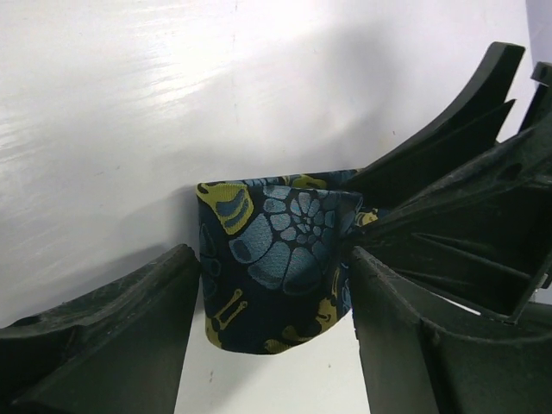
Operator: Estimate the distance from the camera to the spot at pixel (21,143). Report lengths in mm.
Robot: 128 mm
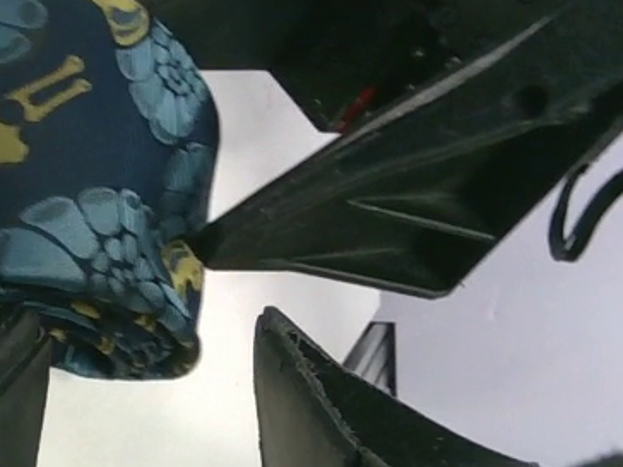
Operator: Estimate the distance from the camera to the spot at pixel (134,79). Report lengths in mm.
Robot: 155 mm
